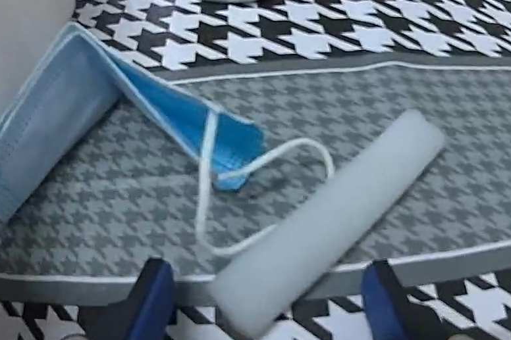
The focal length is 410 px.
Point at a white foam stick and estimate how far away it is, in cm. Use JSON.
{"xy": [264, 280], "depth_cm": 12.0}
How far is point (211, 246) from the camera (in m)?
0.136
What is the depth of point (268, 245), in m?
0.126
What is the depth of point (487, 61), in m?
0.200
